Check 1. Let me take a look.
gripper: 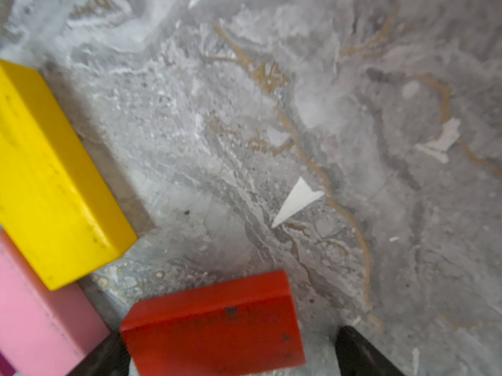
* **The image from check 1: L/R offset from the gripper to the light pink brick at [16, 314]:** Left: 3 inches
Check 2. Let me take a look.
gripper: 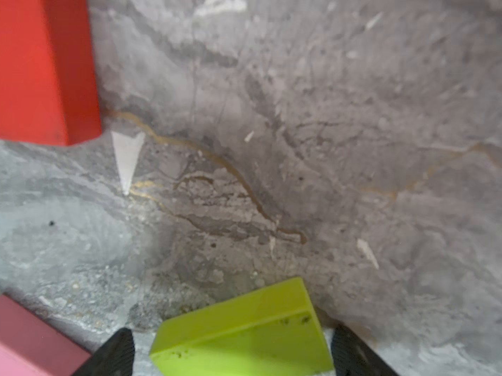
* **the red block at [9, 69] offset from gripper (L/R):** Left: 2 inches
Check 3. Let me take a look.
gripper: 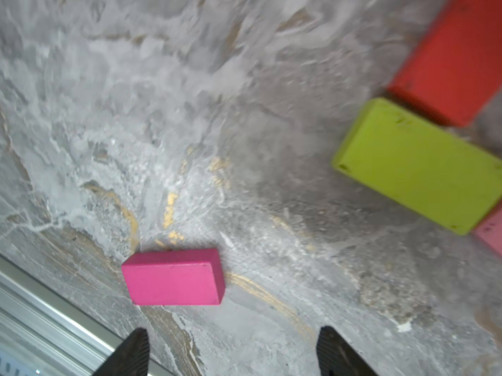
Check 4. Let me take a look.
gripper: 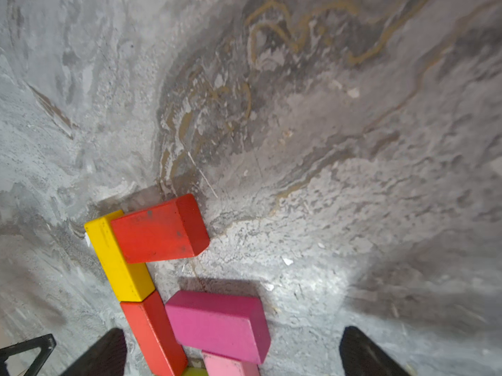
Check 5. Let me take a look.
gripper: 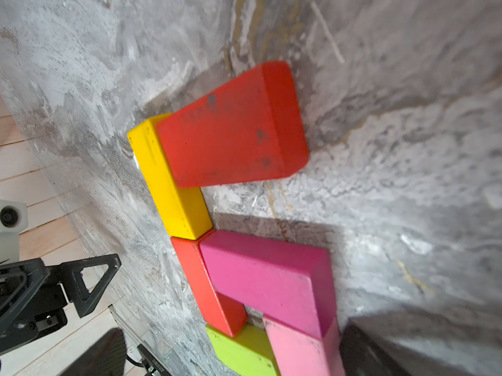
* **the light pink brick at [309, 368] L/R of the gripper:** Right
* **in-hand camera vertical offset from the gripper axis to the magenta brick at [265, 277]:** Up: 1 inch
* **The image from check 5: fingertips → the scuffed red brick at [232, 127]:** 3 inches
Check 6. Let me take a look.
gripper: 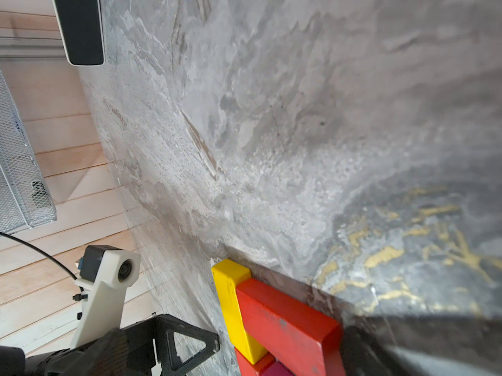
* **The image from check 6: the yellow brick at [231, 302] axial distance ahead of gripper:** 2 inches
